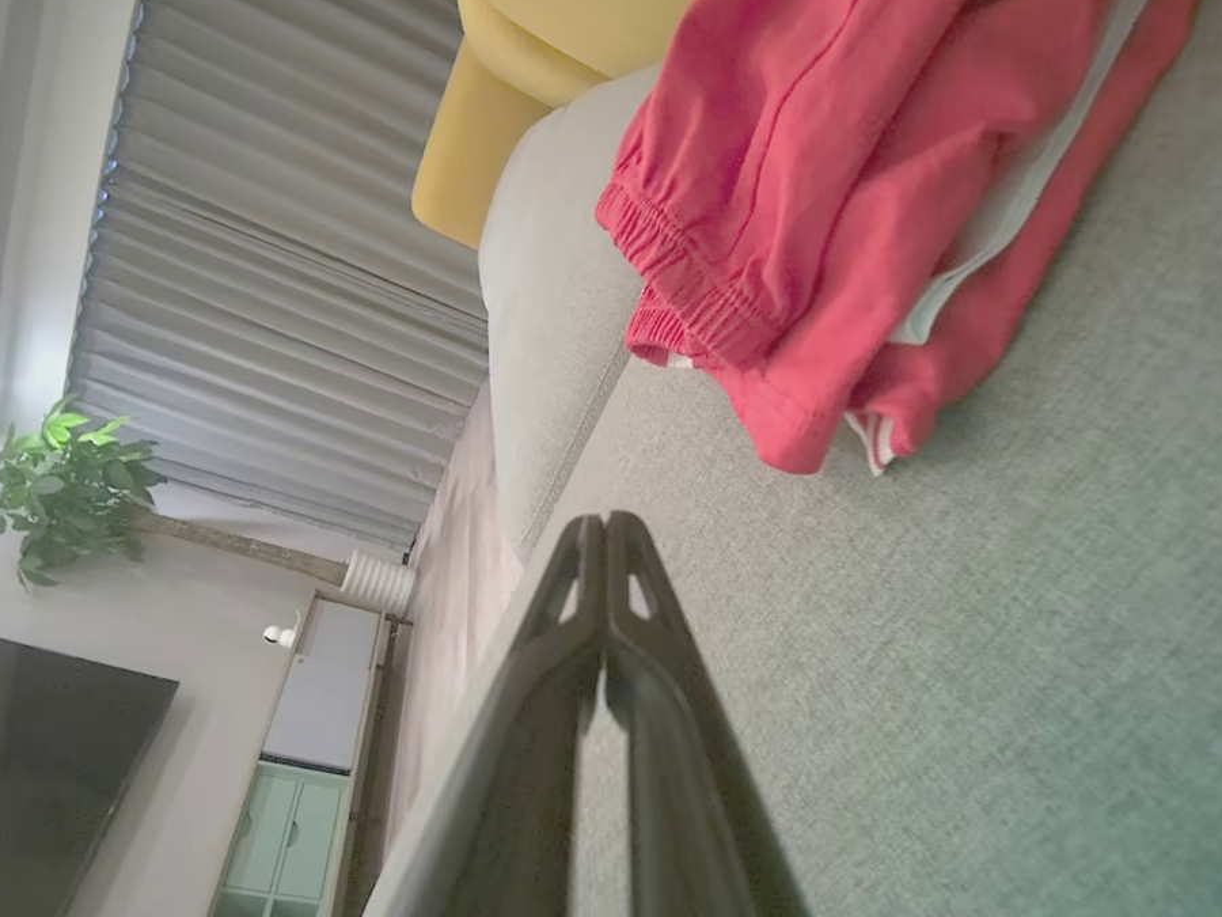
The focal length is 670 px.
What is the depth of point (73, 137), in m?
3.040
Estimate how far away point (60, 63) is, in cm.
290.1
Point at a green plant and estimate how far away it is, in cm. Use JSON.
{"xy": [69, 480], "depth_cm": 287.3}
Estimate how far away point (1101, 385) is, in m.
0.133
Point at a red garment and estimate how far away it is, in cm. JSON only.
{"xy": [877, 59], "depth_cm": 14.5}
